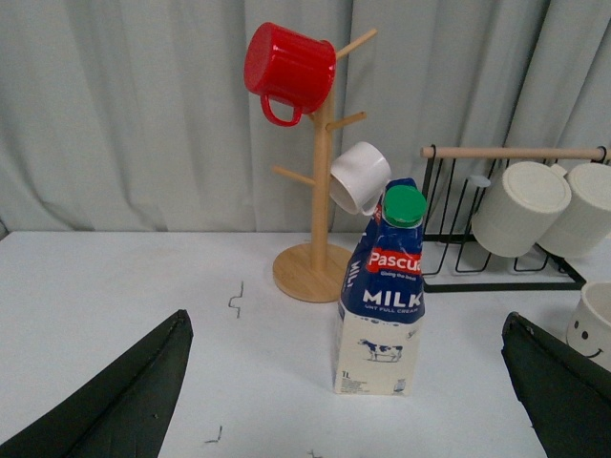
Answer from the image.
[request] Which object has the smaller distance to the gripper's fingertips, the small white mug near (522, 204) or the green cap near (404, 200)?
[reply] The green cap
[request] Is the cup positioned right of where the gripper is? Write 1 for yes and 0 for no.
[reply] 0
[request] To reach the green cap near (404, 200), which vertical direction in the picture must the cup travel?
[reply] Down
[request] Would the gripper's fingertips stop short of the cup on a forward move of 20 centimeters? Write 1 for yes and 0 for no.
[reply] 1
